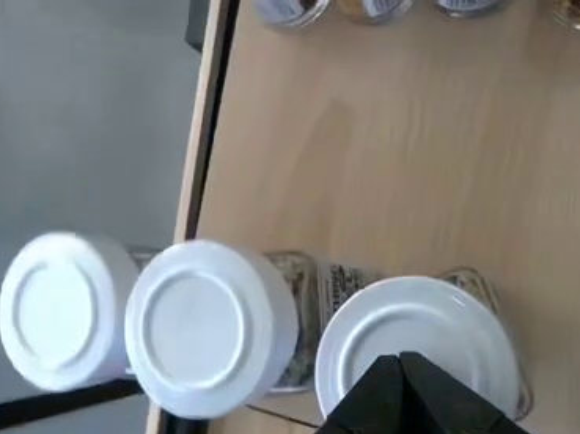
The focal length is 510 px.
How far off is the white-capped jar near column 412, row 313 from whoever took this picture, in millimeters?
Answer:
About 111 mm
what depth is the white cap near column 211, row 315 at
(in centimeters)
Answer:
About 11.9 cm
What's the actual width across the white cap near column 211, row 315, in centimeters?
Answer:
About 4.4 cm
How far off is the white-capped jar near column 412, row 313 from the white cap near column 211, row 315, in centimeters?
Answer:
About 4.7 cm
